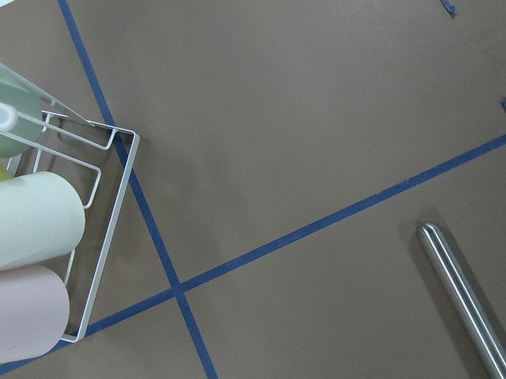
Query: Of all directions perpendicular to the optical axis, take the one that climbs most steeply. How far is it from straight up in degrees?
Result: around 81 degrees
